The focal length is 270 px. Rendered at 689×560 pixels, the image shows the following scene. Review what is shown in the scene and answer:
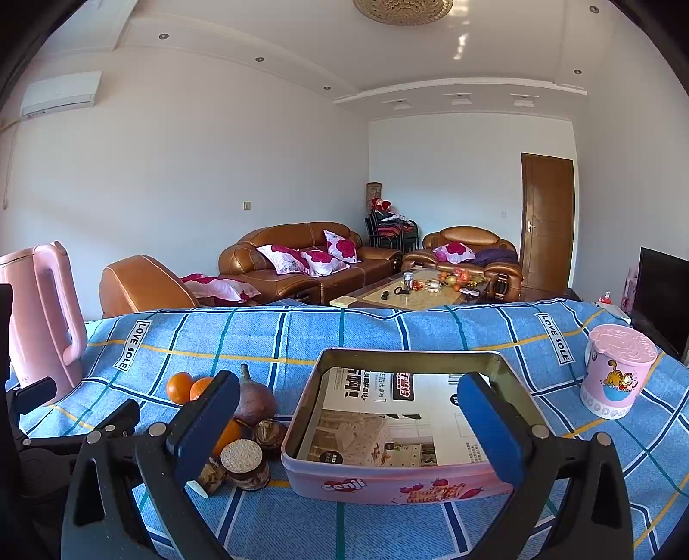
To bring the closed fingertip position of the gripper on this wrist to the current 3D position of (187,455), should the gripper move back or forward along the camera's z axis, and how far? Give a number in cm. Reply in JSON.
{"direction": "back", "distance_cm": 7.1}

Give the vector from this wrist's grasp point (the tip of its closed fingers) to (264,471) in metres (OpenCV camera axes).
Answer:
(-0.062, 0.092, 0.028)

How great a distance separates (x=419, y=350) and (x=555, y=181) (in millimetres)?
4272

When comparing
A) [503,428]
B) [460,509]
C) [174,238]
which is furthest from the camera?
[174,238]

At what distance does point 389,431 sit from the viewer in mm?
217

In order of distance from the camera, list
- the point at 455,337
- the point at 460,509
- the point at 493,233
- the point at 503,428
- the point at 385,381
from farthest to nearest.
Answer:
the point at 493,233
the point at 455,337
the point at 385,381
the point at 460,509
the point at 503,428

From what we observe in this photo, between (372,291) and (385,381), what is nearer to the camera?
(385,381)

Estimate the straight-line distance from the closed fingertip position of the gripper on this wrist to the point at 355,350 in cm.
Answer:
14.6

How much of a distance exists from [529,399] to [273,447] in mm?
219

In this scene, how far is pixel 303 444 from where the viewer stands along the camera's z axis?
0.638 ft

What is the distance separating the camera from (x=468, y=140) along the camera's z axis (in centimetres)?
329.4

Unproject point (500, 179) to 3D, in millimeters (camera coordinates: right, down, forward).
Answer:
(2309, -1765, 3218)

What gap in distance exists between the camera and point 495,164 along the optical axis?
3.198m

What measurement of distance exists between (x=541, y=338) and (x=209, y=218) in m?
2.551

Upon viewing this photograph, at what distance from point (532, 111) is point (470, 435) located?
4.513m

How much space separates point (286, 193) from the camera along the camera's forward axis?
2890 millimetres

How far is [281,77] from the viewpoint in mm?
2375

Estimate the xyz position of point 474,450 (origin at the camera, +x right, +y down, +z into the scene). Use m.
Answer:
(0.110, 0.133, 0.181)

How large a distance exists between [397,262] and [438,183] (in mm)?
1584

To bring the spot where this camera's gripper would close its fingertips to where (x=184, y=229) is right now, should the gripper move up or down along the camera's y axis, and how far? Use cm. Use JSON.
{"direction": "up", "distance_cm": 63.0}

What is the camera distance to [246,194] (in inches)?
96.39

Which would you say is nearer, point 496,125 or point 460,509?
point 460,509

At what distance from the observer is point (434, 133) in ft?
11.571

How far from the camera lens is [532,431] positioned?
6.0cm

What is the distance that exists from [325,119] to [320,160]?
2.289 ft

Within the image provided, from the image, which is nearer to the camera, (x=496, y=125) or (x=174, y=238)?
(x=174, y=238)

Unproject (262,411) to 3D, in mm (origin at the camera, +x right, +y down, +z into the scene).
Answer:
(-75, 101, 210)
